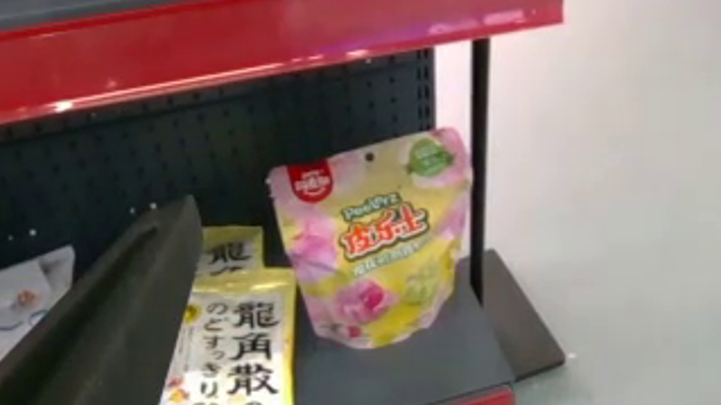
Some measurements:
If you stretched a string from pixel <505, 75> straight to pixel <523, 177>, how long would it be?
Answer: The distance is about 41.8 centimeters.
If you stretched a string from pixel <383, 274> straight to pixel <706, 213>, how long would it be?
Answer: The distance is about 124.2 centimeters.
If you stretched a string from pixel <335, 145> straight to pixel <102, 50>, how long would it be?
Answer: The distance is about 49.0 centimeters.
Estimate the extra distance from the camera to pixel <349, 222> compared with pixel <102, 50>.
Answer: Roughly 28.5 centimeters farther from the camera.
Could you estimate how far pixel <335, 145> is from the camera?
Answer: That's 85.2 centimeters.
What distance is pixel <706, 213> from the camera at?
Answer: Somewhere near 166.0 centimeters.
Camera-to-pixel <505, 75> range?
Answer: Looks like 208.3 centimeters.
